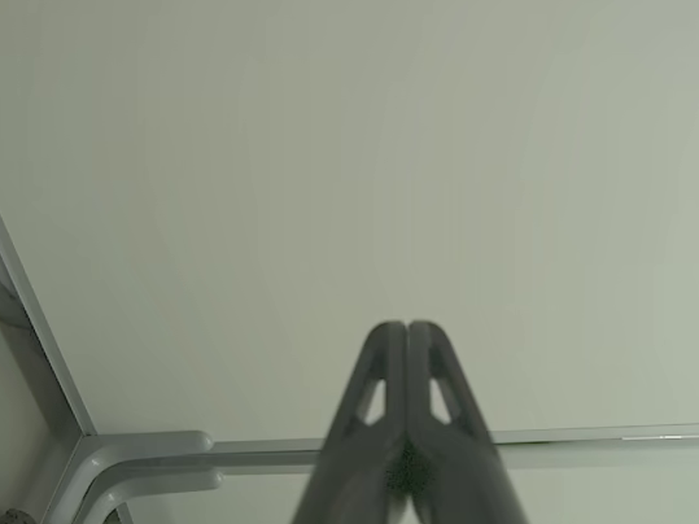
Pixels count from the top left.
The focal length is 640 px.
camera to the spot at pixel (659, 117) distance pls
64.3 cm.
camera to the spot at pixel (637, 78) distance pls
62.7 cm.
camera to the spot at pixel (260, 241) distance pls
75.8 cm.
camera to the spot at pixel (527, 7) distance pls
60.3 cm.
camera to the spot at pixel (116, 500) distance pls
97.3 cm.
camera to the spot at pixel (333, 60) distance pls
64.5 cm.
